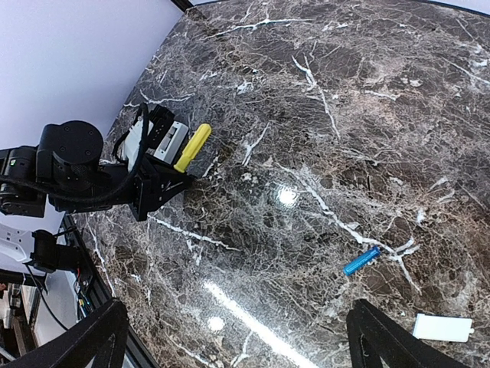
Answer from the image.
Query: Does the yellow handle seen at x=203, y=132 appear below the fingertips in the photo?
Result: No.
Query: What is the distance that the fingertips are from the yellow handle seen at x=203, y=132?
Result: 31.8 cm.
